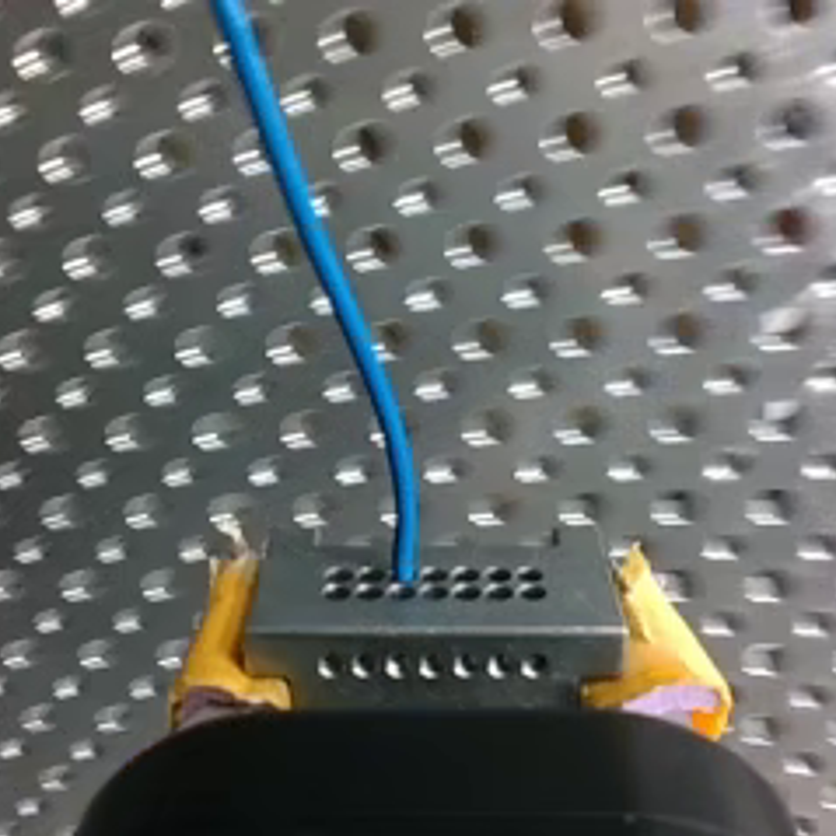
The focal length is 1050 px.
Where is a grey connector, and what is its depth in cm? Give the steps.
Location: (442, 645)
Endpoints: (249, 620), (620, 616)
Span in pixels = sqrt((620 - 249)^2 + (620 - 616)^2) = 371 px
Actual span ≈ 4.1 cm
Distance from the camera = focal length * actual span / span in pixels = 1050 * 4.1 / 371 = 11.6 cm
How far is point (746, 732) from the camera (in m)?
0.256
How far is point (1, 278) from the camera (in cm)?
22.3
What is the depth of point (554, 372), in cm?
22.1
